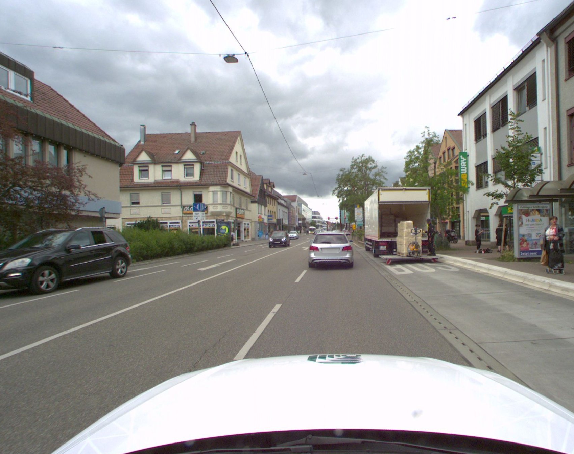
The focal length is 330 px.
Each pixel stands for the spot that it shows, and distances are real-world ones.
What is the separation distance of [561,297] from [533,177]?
38.2ft

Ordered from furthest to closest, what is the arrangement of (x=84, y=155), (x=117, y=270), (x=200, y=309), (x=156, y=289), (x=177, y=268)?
(x=84, y=155)
(x=177, y=268)
(x=117, y=270)
(x=156, y=289)
(x=200, y=309)

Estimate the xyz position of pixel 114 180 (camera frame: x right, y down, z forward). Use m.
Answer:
(-12.56, -3.43, 26.41)

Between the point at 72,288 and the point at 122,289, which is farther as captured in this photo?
the point at 72,288

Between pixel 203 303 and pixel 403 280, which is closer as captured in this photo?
pixel 203 303

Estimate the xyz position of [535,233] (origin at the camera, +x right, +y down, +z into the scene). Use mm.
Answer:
(9311, 238, 11116)

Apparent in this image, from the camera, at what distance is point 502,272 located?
8.89 metres

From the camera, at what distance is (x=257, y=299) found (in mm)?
7390

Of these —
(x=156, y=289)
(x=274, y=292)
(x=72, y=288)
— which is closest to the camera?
(x=274, y=292)

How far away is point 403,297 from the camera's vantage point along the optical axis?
22.7 feet

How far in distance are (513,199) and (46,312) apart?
48.2 ft

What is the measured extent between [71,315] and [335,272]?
7675 millimetres

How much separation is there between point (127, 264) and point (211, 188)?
28.6m

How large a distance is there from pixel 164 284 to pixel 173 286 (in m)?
0.51

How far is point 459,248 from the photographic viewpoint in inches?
832

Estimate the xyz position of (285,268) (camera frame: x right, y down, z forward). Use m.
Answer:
(0.01, 1.65, 13.48)

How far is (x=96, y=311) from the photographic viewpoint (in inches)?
265

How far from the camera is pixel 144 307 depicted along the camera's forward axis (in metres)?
6.99

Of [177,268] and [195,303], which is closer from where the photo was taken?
[195,303]

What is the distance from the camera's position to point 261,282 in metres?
9.57

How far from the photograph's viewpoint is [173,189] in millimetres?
41832

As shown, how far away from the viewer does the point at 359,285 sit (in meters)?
8.79

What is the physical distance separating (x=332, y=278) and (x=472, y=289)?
161 inches
